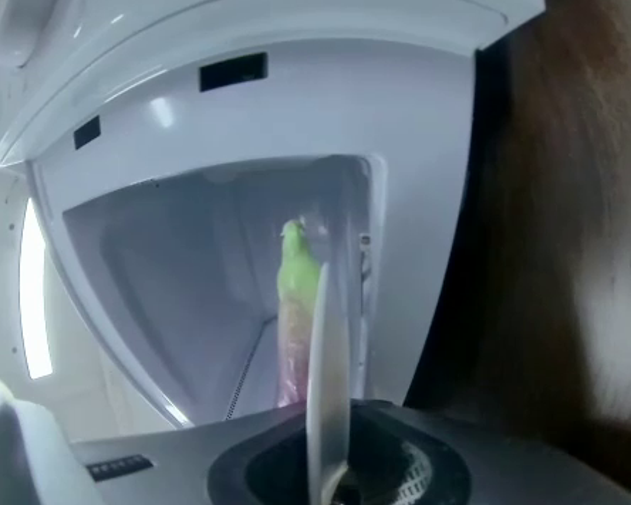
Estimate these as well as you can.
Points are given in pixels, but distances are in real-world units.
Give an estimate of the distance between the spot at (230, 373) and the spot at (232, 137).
30.0 centimetres
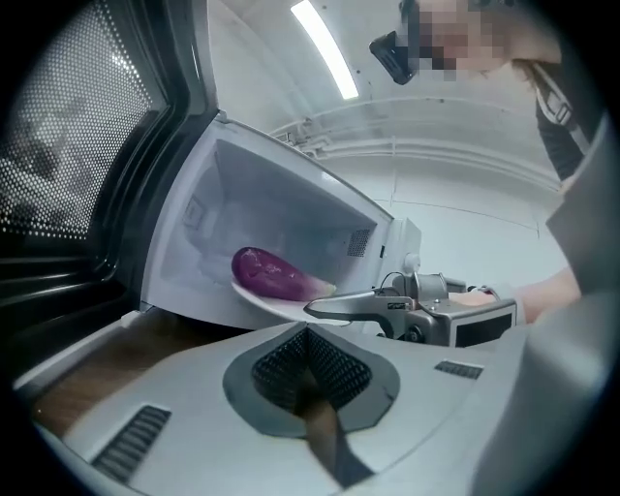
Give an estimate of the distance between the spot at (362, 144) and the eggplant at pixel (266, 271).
246.7 centimetres
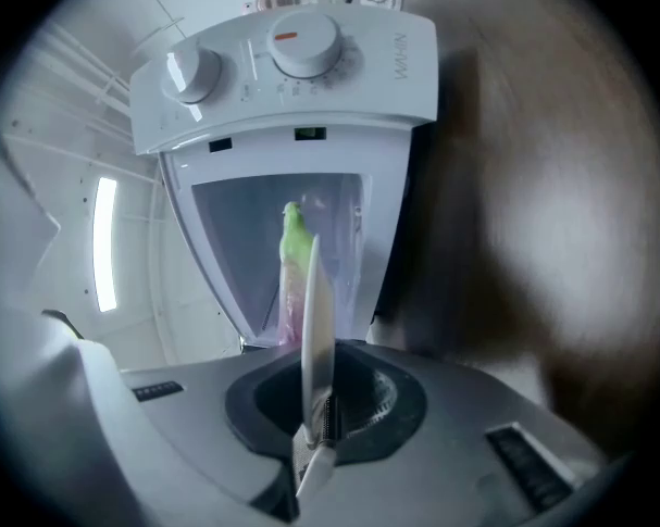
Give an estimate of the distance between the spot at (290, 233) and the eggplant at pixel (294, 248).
1.2 centimetres
